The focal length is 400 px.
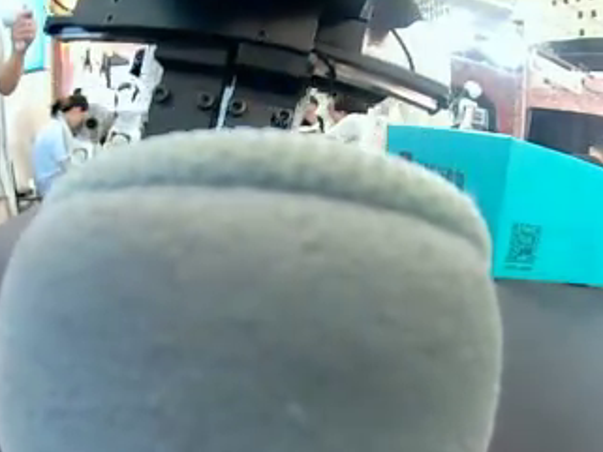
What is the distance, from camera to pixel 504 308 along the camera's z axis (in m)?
0.30

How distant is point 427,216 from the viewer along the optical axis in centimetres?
4.3

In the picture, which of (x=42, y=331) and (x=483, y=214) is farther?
(x=483, y=214)

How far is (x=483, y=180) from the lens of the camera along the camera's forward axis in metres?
0.38

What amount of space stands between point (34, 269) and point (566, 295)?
0.45m

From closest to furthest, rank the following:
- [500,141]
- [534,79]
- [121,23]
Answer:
1. [121,23]
2. [500,141]
3. [534,79]

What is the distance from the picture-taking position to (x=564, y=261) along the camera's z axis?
373 millimetres

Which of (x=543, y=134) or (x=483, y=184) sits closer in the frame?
(x=483, y=184)

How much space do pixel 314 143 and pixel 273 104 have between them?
80 mm

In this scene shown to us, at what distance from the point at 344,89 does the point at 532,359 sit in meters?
0.22

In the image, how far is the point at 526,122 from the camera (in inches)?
216.06

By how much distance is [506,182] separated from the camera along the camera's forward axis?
1.124ft

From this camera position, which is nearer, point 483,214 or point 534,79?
point 483,214

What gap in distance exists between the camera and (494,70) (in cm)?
530.4

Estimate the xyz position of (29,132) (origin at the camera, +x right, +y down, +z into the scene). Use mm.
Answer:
(-2296, -985, 2837)

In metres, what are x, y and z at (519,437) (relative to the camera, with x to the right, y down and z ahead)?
(0.114, 0.094, 0.154)

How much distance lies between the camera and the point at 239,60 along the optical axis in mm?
109

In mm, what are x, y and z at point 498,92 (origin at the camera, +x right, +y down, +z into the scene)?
(3071, -2220, 5394)

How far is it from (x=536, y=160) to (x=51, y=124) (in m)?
2.65

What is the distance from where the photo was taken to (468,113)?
436.6 centimetres

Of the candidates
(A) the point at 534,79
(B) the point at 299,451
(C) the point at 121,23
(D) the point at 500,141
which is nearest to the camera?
(B) the point at 299,451

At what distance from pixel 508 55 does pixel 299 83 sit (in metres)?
6.70

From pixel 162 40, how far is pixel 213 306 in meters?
0.10
